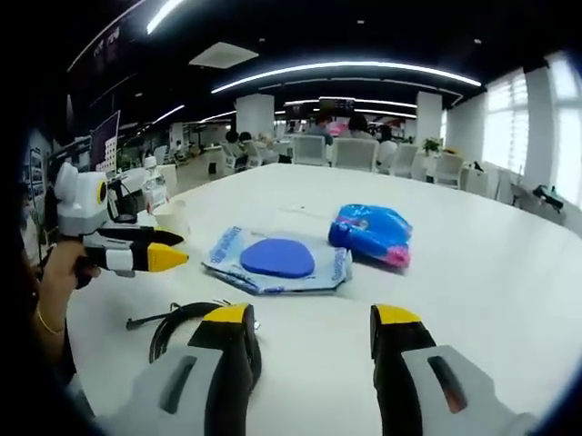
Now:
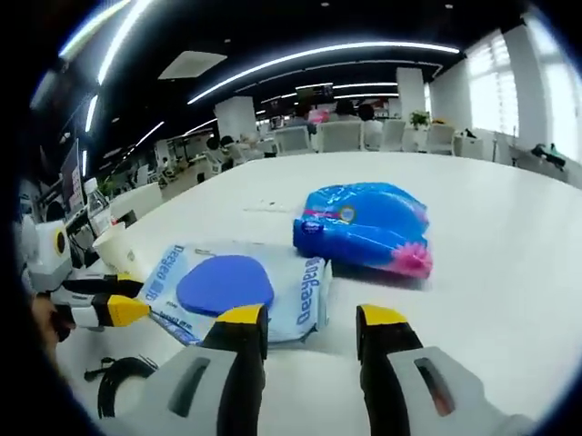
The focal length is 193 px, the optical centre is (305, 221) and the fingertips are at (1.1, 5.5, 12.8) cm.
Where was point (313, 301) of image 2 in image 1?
[342, 268]
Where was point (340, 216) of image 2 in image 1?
[359, 225]
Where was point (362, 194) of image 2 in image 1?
[374, 213]
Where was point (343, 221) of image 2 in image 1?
[361, 228]
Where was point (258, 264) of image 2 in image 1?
[304, 247]
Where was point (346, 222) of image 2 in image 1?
[363, 228]
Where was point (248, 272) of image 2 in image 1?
[297, 251]
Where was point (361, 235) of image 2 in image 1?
[371, 238]
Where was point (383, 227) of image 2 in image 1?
[384, 235]
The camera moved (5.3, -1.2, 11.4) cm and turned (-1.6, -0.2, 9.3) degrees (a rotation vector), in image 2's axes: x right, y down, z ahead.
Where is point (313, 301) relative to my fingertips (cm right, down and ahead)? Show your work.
In image 1: (342, 268)
Lens distortion: small
Corrected for the turn = (342, 268) rotated by (1.6, 0.2, -9.3) degrees = (349, 256)
Shift in y = 256 − 301 = -45 px
Pixels from centre = 256 − 221 = 35 px
Depth = (focal length × move down − pixels from centre × move ahead) / shift = (193 × (-1.2) − 35 × 11.4) / (-45) = (-231.6 − 399) / (-45) = -630.6 / (-45) = 14.0 cm
Right of the camera ≈ 0.6 cm
Down from the camera ≈ 6.2 cm
Offset = (right, down, depth) − fingertips = (0.6, 6.2, 14.0) − (1.1, 5.5, 12.8) = (-0.5, 0.7, 1.2) cm
Would closing now pinch that exact spot? maybe
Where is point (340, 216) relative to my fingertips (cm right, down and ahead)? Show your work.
In image 1: (359, 225)
Lens distortion: too large to triangulate
Depth by eye ≈ 18.8 cm
Right of the camera = (x − centre x) × depth / focal length = (340 − 305) × 18.8 / 193 = 3.4 cm
Down from the camera = (y − centre y) × depth / focal length = (216 − 221) × 18.8 / 193 = -0.5 cm
Offset = (right, down, depth) − fingertips = (3.4, -0.5, 18.8) − (1.1, 5.5, 12.8) = (2.3, -6.0, 6.0) cm
Would closing now pinch that exact spot? no
